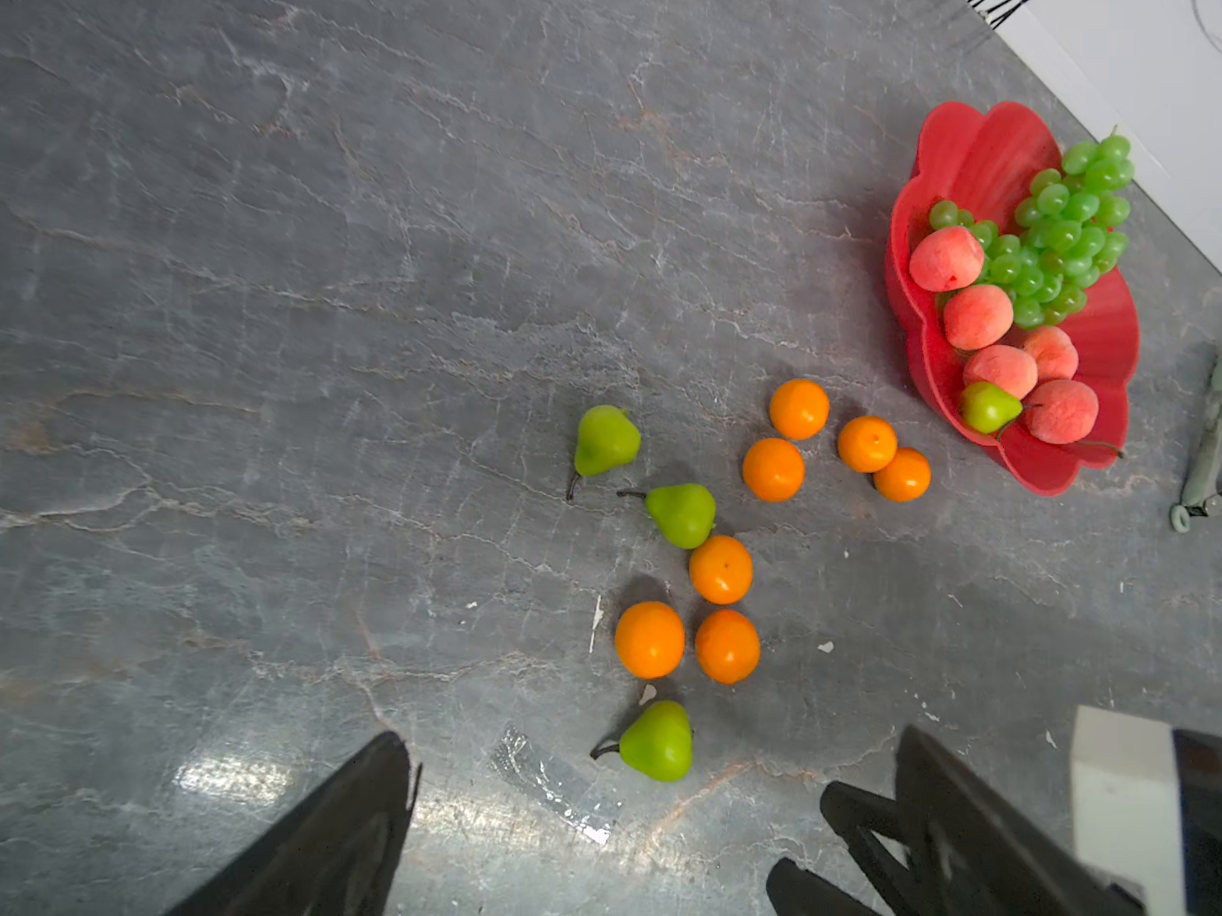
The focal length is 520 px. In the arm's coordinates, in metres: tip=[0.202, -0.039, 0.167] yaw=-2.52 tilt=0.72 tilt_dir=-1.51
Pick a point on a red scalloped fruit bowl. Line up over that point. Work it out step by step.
Red scalloped fruit bowl: at (979, 160)
Where the gripper would land: (506, 612)
Gap right in the image ≈ 0.324 m
Gap up in the image ≈ 0.284 m
Image right, in the arm's axes = (cos(yaw), sin(yaw)) = (cos(-2.52), sin(-2.52)) = (-0.813, -0.582)
Image up, in the arm's axes = (-sin(yaw), cos(yaw)) = (0.582, -0.813)
Move = gap right × image right + gap up × image up = 0.324 × (-0.813, -0.582) + 0.284 × (0.582, -0.813) = (-0.098, -0.419) m
Target = tip + move = (0.202, -0.039) + (-0.098, -0.419) = (0.104, -0.458) m
Length of the move = √((-0.098)² + (-0.419)²) = 0.430 m
Already lined up (within 0.02 m)? 0.430 ≥ 0.02, so no
